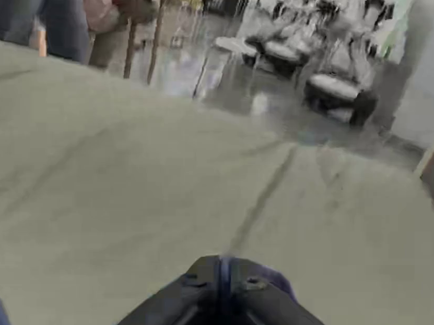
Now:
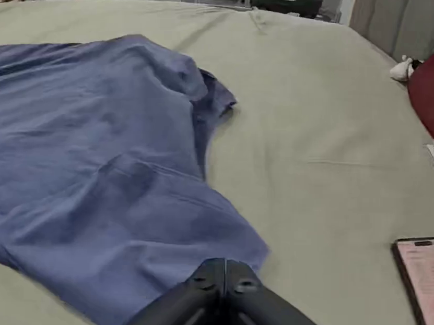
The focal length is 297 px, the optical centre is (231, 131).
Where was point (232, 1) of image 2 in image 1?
[286, 83]
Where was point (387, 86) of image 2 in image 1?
out of view
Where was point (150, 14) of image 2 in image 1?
[201, 139]
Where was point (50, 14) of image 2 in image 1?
[79, 103]
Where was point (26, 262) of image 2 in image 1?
out of view
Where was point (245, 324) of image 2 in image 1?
on the gripper
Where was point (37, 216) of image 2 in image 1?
out of view
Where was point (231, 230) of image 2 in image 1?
out of view
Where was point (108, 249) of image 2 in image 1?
out of view
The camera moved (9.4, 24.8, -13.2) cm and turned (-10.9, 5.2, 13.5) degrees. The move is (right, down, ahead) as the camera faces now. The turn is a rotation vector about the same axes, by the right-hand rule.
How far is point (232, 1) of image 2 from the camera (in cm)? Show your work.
In image 1: (286, 83)
Lens distortion: too large to triangulate
Depth ≈ 341.5 cm
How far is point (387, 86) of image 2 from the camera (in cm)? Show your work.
In image 1: out of view, so can't triangulate
Depth ≈ 58.4 cm
